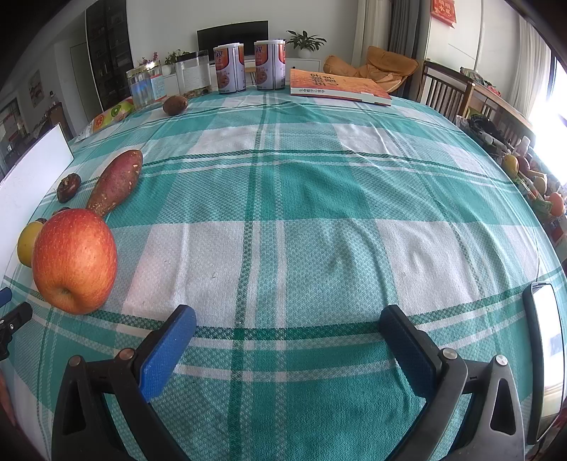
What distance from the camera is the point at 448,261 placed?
129 millimetres

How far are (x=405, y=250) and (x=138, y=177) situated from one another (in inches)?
9.72

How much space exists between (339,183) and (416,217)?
71mm

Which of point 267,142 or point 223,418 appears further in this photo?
point 267,142

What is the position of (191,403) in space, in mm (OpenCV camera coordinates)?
(-47, 78, 78)

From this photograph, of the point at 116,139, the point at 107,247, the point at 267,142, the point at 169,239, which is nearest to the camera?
the point at 107,247

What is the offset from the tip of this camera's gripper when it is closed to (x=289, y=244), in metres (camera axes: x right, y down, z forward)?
(0.001, -0.036, 0.008)

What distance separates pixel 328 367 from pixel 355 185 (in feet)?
0.465

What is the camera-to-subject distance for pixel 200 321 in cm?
10.6

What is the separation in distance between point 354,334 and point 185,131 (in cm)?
31.3

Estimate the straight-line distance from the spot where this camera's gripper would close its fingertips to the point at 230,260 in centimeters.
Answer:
4.4

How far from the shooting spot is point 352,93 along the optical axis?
32.6 cm

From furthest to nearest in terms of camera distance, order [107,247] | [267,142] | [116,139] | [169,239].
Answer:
[116,139] → [267,142] → [169,239] → [107,247]

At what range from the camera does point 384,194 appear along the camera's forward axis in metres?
0.169

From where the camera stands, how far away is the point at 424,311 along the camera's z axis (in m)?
0.108

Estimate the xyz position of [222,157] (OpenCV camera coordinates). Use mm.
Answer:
(-65, -88, 203)

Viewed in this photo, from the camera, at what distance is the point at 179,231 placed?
144 millimetres

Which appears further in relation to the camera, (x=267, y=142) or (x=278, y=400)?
(x=267, y=142)

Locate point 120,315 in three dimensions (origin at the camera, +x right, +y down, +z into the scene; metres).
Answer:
(-0.104, 0.044, 0.102)

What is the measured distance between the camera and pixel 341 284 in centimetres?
12.0

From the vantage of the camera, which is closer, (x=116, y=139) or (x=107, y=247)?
(x=107, y=247)

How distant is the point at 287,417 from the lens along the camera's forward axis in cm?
7.7

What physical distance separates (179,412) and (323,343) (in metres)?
0.083

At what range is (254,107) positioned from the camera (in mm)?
301

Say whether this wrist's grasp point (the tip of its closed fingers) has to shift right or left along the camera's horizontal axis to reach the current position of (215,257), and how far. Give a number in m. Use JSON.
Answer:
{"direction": "left", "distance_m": 0.046}

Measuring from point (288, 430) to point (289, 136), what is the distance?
0.846 feet

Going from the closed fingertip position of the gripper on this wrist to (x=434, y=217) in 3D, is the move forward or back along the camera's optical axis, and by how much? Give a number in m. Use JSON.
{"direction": "forward", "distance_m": 0.026}
